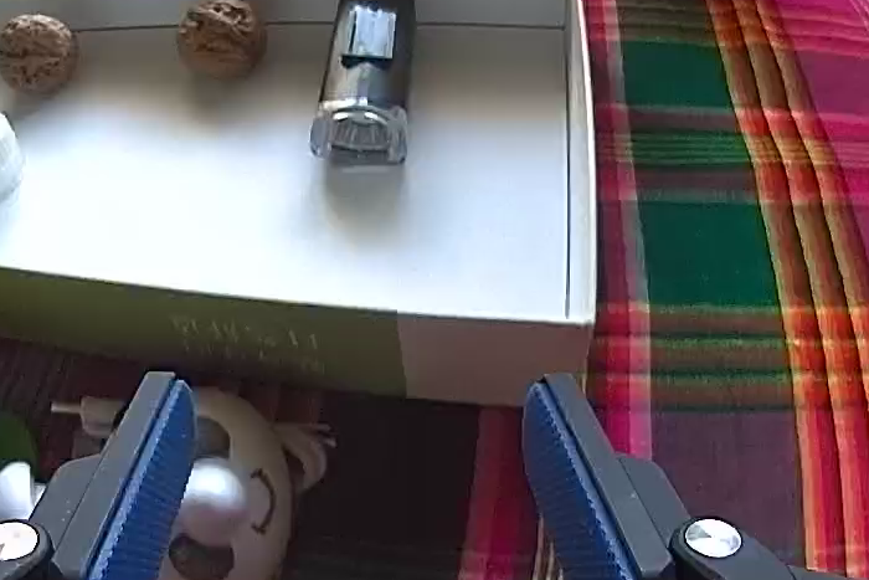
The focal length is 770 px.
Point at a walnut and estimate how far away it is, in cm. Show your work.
Pixel: (222, 40)
Opposite edges: (176, 37), (266, 37)
Apparent span = 266 − 176 = 90 px
Physical span ≈ 3.0 cm
Depth = focal length × physical span / apparent span = 770 × 3.0 / 90 = 25.7 cm
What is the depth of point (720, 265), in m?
0.18
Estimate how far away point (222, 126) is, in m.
0.24
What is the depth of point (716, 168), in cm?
20.5
